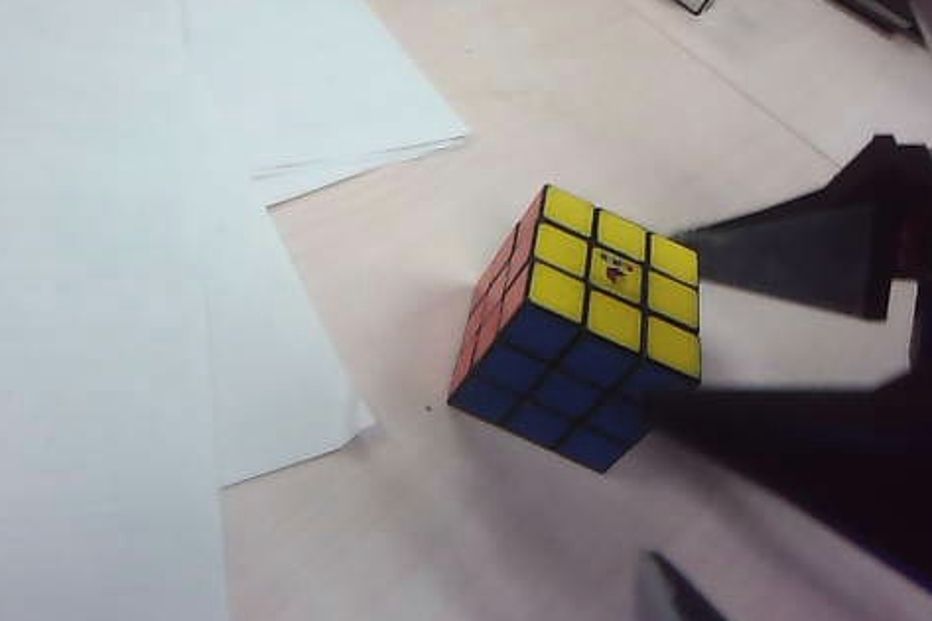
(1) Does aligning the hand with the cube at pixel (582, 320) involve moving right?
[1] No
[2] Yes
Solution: [2] Yes
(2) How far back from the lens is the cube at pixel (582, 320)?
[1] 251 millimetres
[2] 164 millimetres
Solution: [1] 251 millimetres
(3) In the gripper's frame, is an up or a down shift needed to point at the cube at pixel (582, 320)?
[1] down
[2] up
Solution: [1] down
